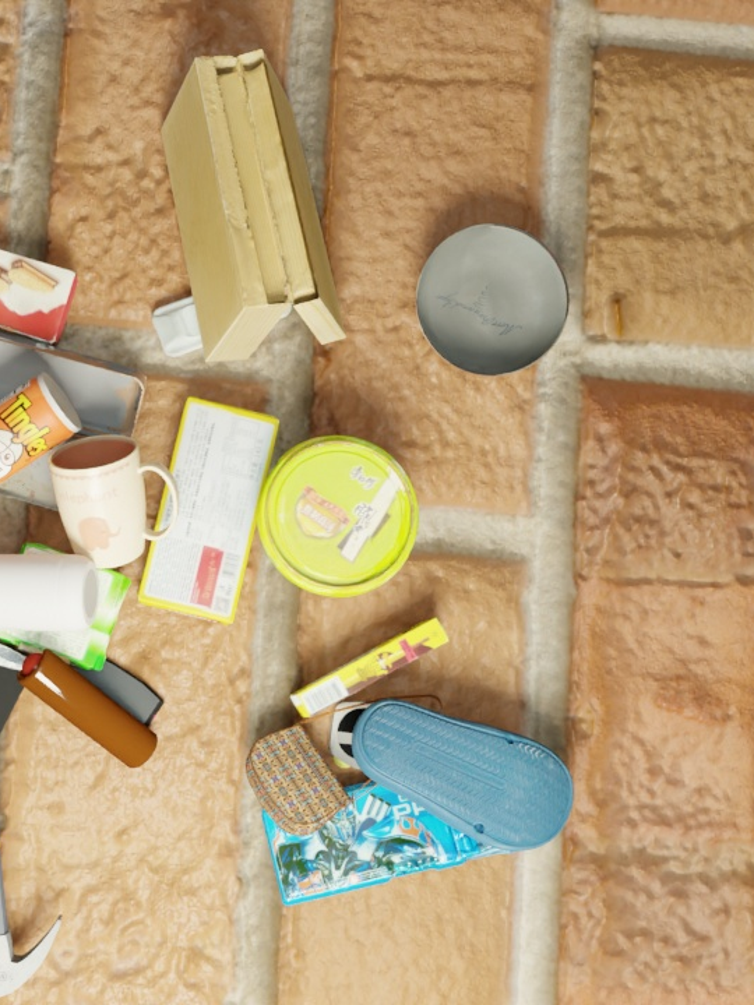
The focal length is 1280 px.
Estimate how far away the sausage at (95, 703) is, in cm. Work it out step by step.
Edge pixels: (25, 658), (151, 756)
Actual size parallel to the image plane ≈ 14.5 cm
Apparent size = √((151 - 25)² + (756 - 658)²) = 160 px
Distance from the camera = focal length · actual size / apparent size = 1280 · 14.5 / 160 = 116.0 cm
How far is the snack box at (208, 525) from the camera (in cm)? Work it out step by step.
Edge pixels: (234, 407), (184, 615)
Actual size parallel to the image plane ≈ 20.2 cm
Apparent size = √((234 - 184)² + (615 - 407)²) = 214 px
Distance from the camera = focal length · actual size / apparent size = 1280 · 20.2 / 214 = 120.8 cm
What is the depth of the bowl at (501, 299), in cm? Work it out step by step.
Edge pixels: (415, 299), (569, 299)
Actual size parallel to the image plane ≈ 14.9 cm
Apparent size = 569 - 415 = 154 px
Distance from the camera = focal length · actual size / apparent size = 1280 · 14.9 / 154 = 123.8 cm
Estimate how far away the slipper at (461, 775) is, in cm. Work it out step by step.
Edge pixels: (350, 739), (569, 813)
Actual size parallel to the image plane ≈ 20.7 cm
Apparent size = √((569 - 350)² + (813 - 739)²) = 231 px
Distance from the camera = focal length · actual size / apparent size = 1280 · 20.7 / 231 = 114.7 cm
